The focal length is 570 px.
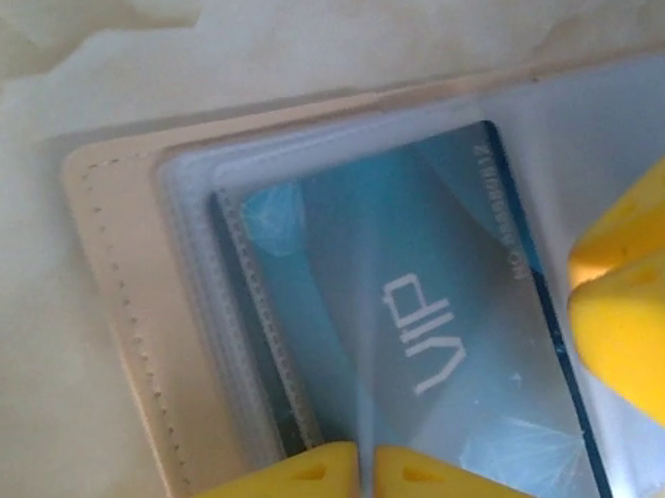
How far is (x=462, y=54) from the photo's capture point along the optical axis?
0.129m

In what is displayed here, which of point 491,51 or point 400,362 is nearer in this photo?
point 400,362

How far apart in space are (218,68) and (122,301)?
1.80 inches

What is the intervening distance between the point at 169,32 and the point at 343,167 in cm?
4.0

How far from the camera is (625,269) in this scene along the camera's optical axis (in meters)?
0.088

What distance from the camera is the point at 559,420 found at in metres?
0.119

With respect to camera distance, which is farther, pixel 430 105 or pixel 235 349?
pixel 430 105

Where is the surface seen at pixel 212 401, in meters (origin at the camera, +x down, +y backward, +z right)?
(0.026, -0.099, -0.021)

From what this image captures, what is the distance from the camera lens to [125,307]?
9.6cm

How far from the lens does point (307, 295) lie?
0.333ft

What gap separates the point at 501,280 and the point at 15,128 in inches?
3.68

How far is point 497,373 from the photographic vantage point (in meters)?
0.114

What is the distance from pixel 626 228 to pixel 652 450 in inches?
2.45

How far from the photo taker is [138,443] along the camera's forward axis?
0.309 ft

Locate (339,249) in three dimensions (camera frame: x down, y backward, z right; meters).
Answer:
(0.000, -0.105, 0.001)

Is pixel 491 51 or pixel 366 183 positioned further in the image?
pixel 491 51

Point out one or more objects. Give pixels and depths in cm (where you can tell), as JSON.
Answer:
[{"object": "clear sleeve", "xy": [601, 158]}, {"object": "blue VIP card", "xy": [398, 289], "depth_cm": 10.8}]

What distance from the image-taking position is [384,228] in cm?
10.9
